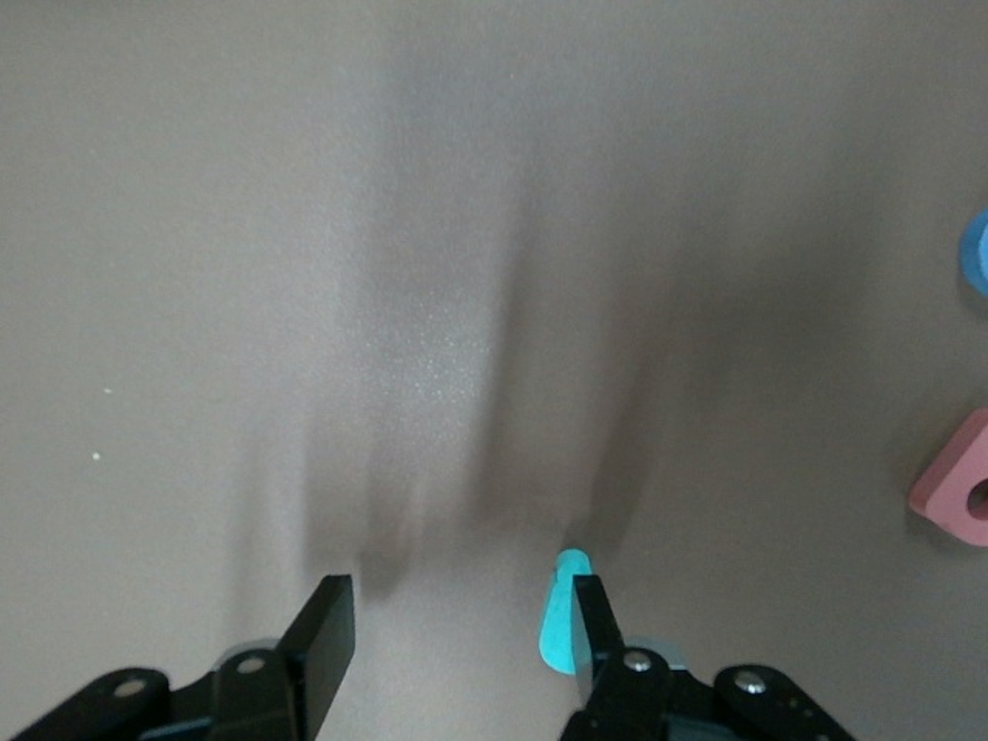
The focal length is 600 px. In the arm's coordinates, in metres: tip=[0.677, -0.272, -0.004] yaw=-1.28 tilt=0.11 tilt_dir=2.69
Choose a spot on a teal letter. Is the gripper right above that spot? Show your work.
Teal letter: at (556, 618)
Where the gripper would land: (463, 592)
Error right in the image: about 0.025 m
Error up in the image: about -0.003 m
Image right, in the arm's axes = (cos(yaw), sin(yaw)) = (cos(-1.28), sin(-1.28)) = (0.287, -0.958)
Image up, in the arm's axes = (-sin(yaw), cos(yaw)) = (0.958, 0.287)
Move = error right * image right + error up * image up = 0.025 * (0.287, -0.958) + (-0.003) * (0.958, 0.287) = (0.004, -0.025) m
Target = tip + move = (0.677, -0.272) + (0.004, -0.025) = (0.681, -0.297) m
Distance to move = sqrt(0.004^2 + (-0.025)^2) = 0.025 m
Lined up (within 0.02 m)? 0.025 >= 0.02, so no
